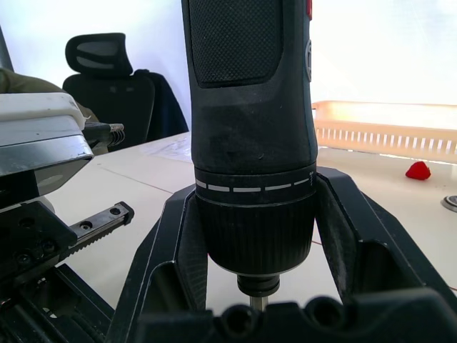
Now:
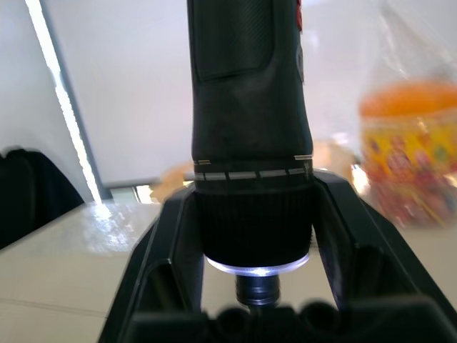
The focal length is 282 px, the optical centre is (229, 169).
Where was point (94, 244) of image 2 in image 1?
hidden
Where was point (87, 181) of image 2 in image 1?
hidden
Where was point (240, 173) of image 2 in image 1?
moved
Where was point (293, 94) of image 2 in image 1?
on the gripper
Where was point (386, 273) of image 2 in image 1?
on the gripper
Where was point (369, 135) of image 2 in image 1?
out of view
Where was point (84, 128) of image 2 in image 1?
hidden
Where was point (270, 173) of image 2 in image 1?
moved
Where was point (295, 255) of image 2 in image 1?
on the gripper
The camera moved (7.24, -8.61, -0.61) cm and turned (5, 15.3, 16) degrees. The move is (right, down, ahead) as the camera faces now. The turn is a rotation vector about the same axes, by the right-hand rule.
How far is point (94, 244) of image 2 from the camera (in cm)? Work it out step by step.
Same point in image 1: hidden, so can't triangulate
Depth ≈ 55.5 cm
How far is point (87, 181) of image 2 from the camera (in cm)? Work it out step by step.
Same point in image 1: hidden, so can't triangulate
Depth ≈ 110.0 cm
